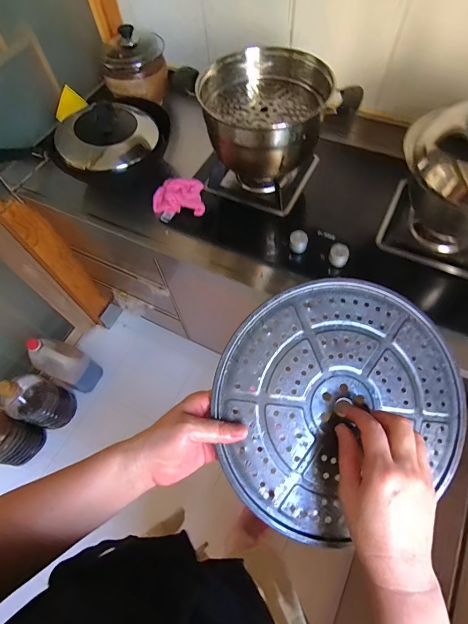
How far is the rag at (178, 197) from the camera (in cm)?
83.5
